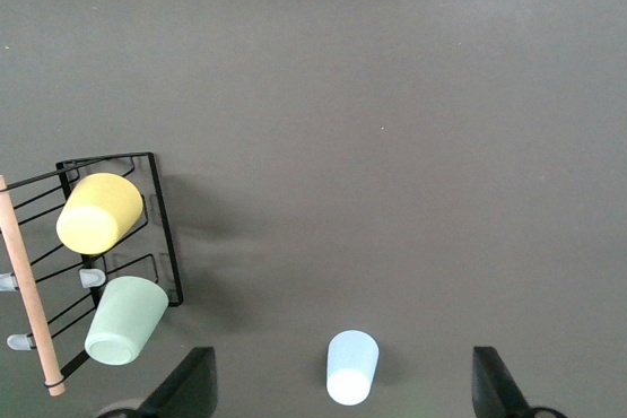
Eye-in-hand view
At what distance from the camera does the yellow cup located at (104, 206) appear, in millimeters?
~463 mm
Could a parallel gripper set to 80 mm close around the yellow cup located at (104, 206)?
No
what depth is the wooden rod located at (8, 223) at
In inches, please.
~16.3 in
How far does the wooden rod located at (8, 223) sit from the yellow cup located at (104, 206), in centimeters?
~8.2 cm
